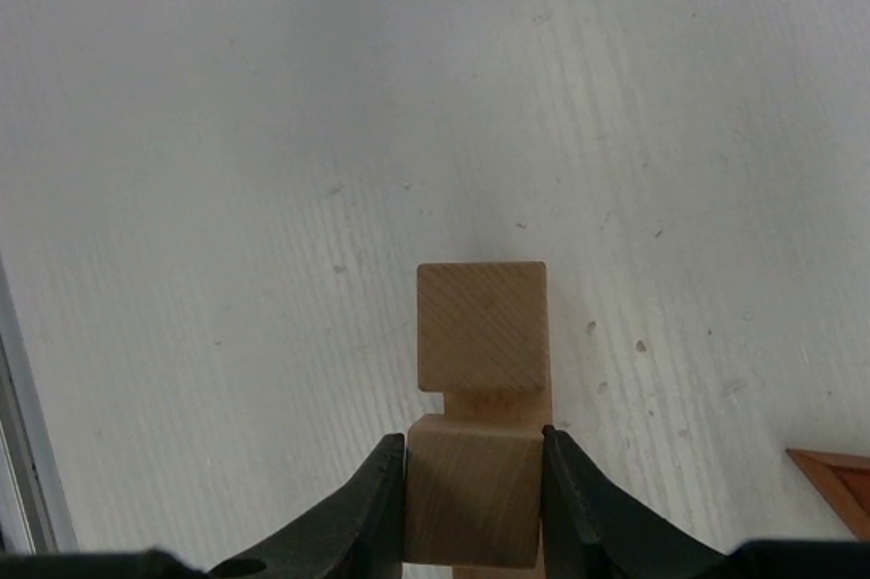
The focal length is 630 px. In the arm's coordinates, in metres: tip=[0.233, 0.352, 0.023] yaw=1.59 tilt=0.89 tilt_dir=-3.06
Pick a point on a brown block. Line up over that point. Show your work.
Brown block: pixel (474, 472)
Where the gripper would land: (478, 430)
Gap right in the picture ≈ 0.000 m
Gap up in the picture ≈ -0.009 m
Picture right, in the arm's axes = (cos(yaw), sin(yaw)) = (cos(1.59), sin(1.59)) = (-0.019, 1.000)
Picture up, in the arm's axes = (-sin(yaw), cos(yaw)) = (-1.000, -0.019)
Move = gap right · picture right + gap up · picture up = 0.000 · (-0.019, 1.000) + (-0.009) · (-1.000, -0.019) = (0.009, 0.000) m
New position = tip + move = (0.233, 0.352) + (0.009, 0.000) = (0.242, 0.352) m
Distance to move = √(0.009² + 0.000²) = 0.009 m
Lined up before the move (within 0.02 m)? 0.009 < 0.02, so yes
